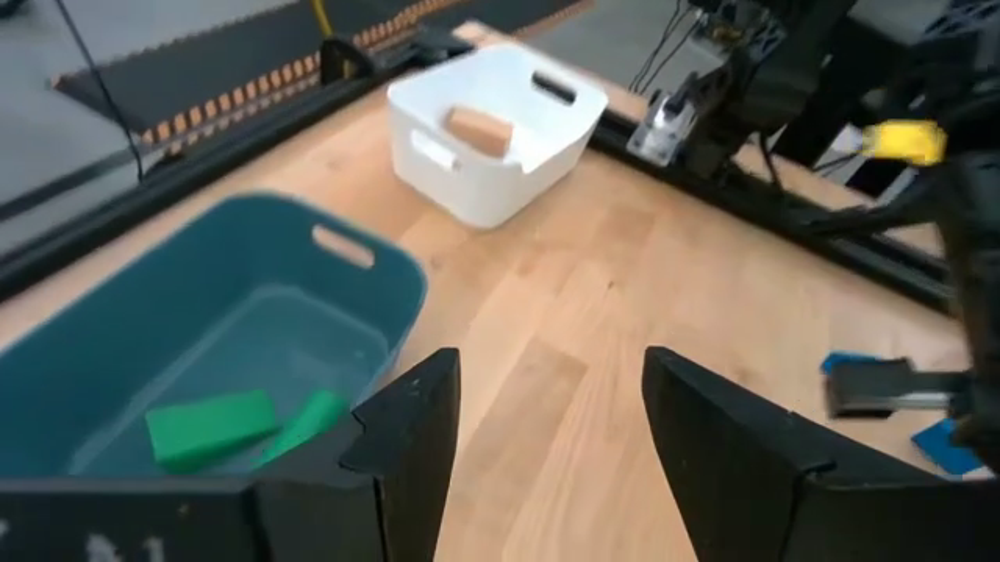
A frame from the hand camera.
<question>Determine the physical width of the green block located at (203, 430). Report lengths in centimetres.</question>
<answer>Around 3.4 cm, I'd say.</answer>
